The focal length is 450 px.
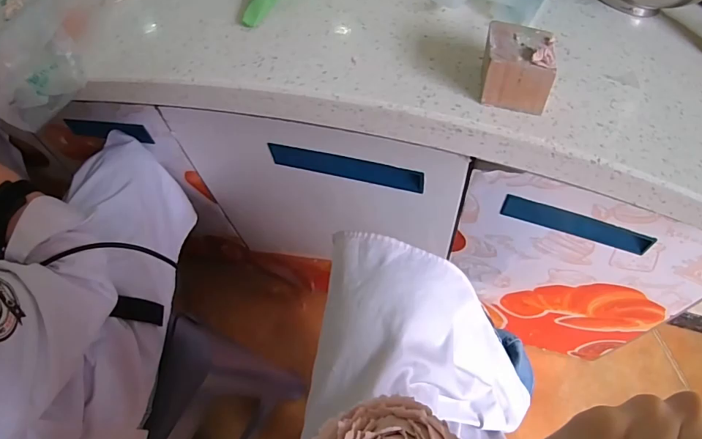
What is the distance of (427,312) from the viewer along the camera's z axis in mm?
400

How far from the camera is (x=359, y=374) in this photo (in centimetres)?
38.0

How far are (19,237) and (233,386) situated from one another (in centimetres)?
50.5

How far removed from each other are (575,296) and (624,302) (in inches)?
3.73

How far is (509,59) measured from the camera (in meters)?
0.295

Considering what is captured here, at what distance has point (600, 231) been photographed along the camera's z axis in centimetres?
53.3

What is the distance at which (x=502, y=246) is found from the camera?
65.5 centimetres

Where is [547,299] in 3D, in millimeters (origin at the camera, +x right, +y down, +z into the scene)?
(359, 139, 760)

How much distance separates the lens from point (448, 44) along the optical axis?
1.240 feet

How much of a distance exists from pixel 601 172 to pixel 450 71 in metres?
0.148

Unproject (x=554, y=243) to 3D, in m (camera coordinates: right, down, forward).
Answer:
(0.288, 0.028, 0.594)

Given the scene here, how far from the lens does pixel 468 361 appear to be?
470mm

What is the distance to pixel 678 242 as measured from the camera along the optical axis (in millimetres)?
479

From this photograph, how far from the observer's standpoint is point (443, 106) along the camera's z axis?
0.339 meters

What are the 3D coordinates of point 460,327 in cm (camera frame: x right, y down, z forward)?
(11.3, 11.0, 44.6)
